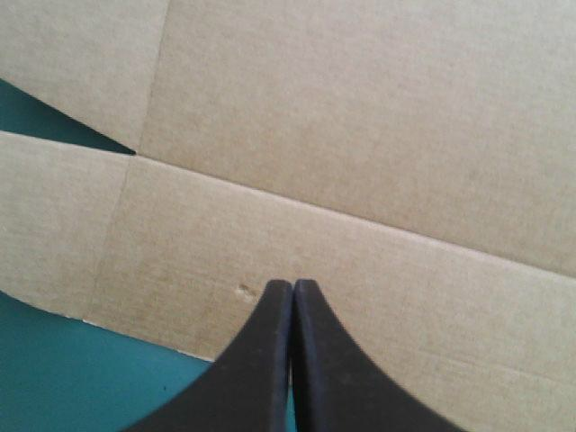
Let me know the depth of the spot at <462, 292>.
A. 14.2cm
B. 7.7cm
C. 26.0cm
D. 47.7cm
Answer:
C
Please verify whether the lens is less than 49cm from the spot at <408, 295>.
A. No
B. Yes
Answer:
B
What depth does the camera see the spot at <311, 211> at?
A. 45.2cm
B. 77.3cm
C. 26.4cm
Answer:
C
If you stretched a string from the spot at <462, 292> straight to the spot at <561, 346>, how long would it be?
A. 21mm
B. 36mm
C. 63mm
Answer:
C
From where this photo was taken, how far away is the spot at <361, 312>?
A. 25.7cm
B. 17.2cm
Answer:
A
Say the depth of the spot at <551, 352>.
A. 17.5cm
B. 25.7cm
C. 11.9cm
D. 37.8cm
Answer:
B
